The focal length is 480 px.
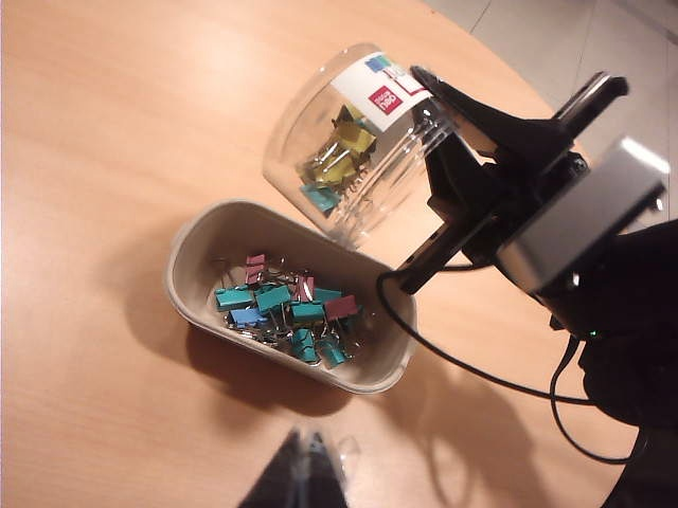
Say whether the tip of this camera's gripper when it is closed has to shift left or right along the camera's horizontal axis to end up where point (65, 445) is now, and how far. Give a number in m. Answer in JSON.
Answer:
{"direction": "left", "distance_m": 0.165}

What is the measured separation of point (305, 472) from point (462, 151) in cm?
24.1

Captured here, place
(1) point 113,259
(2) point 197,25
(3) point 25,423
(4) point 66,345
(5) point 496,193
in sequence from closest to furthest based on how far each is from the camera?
(5) point 496,193 → (3) point 25,423 → (4) point 66,345 → (1) point 113,259 → (2) point 197,25

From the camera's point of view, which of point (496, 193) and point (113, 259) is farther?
point (113, 259)

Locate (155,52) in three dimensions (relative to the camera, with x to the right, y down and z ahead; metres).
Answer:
(-0.199, -0.210, 0.499)

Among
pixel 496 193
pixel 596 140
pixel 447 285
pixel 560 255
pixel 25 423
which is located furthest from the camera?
pixel 596 140

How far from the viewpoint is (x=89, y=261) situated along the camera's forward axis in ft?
1.187

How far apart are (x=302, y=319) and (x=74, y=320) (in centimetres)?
15.8

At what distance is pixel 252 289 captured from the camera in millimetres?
377

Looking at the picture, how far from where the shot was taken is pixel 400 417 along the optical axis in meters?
0.385

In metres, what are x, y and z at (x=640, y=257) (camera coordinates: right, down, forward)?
(0.169, 0.001, 0.279)

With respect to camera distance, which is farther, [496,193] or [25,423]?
[25,423]

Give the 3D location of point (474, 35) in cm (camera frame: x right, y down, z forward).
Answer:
(61.4, -107.2, 235.4)

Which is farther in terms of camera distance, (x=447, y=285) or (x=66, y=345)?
(x=447, y=285)

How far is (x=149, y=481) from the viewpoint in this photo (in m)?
0.303

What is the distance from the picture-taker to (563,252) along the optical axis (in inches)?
7.83

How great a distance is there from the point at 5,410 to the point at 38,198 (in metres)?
0.162

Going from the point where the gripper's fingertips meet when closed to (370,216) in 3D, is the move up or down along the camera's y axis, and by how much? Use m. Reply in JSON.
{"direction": "up", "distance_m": 0.058}

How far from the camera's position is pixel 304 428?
13.93 inches

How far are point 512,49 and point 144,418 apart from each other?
2.554 metres

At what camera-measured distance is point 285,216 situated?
1.254 ft

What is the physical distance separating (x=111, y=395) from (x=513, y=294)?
1.244 ft

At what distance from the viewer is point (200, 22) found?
0.547m

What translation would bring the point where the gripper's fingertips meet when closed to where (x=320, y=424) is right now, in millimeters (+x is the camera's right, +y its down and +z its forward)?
(-11, 89, 264)

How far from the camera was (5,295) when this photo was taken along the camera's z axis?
12.98 inches

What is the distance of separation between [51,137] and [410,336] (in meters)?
0.339

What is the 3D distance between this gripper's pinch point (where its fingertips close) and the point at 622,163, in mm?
168
